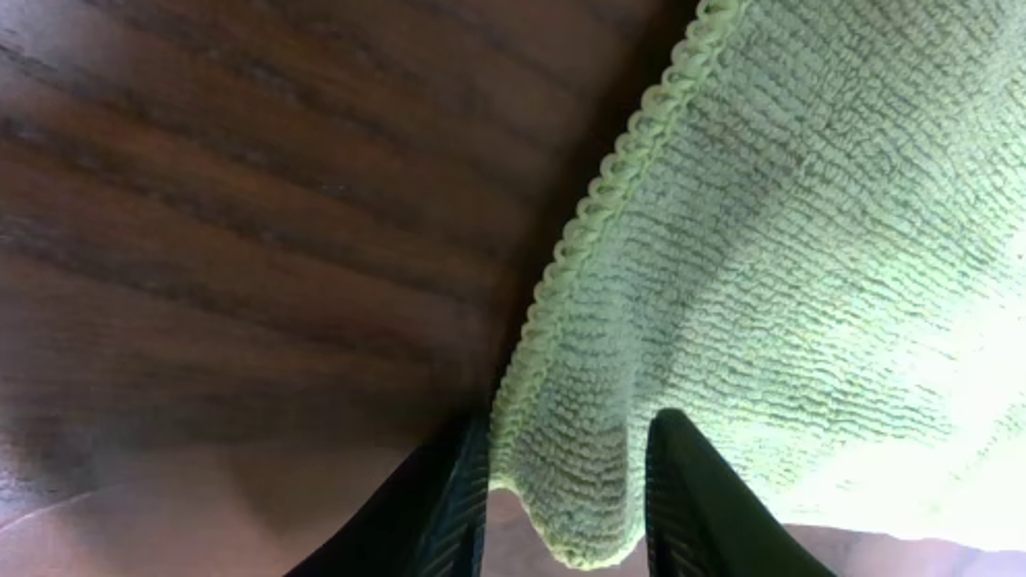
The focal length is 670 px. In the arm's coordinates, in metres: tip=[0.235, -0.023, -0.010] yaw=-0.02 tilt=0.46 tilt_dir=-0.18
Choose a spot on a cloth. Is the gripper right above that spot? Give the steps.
Cloth: at (878, 269)
Going straight down, the gripper lands at: (548, 435)
Offset right in the image ≈ 0.065 m
Offset up in the image ≈ 0.008 m
Image right, in the arm's axes = (cos(yaw), sin(yaw)) = (cos(-0.02), sin(-0.02)) = (1.000, -0.020)
Image up, in the arm's axes = (-sin(yaw), cos(yaw)) = (0.020, 1.000)
Move = offset right × image right + offset up × image up = 0.065 × (1.000, -0.020) + 0.008 × (0.020, 1.000) = (0.065, 0.007) m
Goal = tip + move = (0.235, -0.023) + (0.065, 0.007) = (0.300, -0.016) m
Distance to move = √(0.065² + 0.007²) = 0.065 m
Lined up (within 0.02 m)? 0.065 ≥ 0.02, so no
